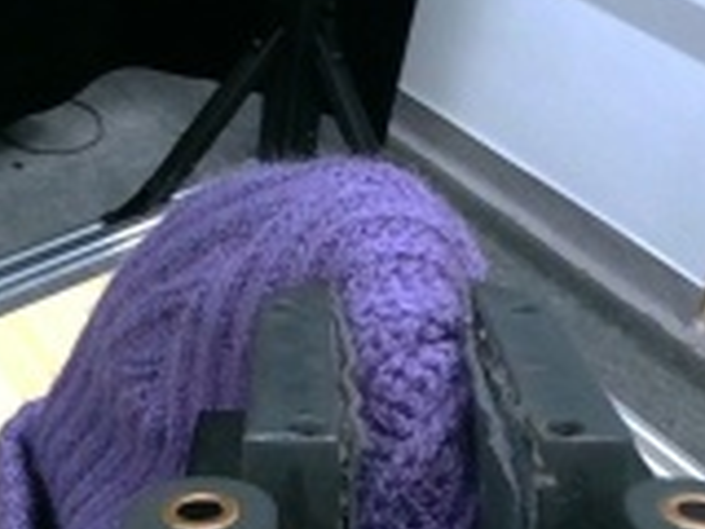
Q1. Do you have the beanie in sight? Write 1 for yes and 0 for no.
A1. 1

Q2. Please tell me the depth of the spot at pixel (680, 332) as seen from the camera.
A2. 1.59 meters.

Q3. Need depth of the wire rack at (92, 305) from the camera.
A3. Wire rack not visible.

